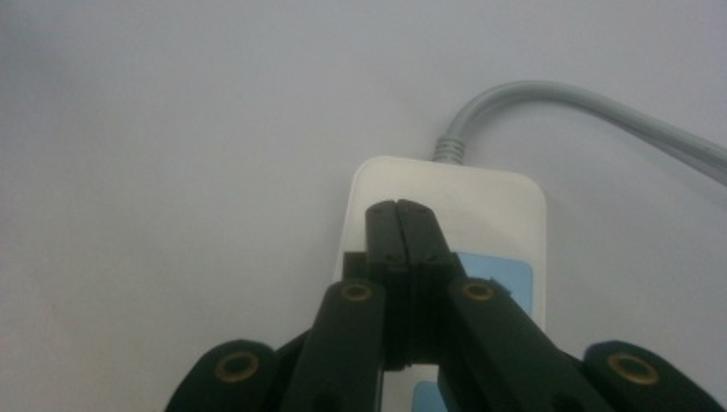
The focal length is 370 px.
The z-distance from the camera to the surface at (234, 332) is 15 centimeters.
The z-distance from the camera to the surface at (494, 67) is 19 centimeters.
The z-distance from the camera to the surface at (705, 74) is 18 centimeters.
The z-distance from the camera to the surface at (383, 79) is 19 centimeters.
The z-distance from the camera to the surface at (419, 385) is 11 centimeters.
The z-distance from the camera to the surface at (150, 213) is 17 centimeters.
